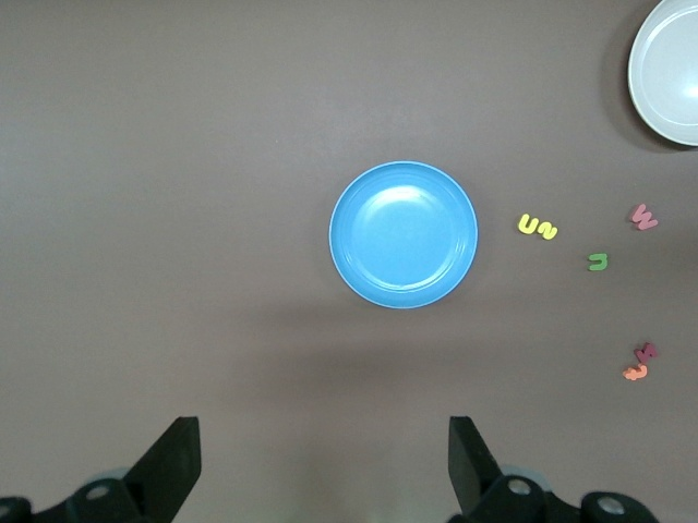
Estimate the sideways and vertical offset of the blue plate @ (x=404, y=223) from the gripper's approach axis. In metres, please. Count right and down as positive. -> (0.080, -0.083)
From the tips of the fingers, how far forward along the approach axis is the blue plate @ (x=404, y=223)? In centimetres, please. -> 42.2
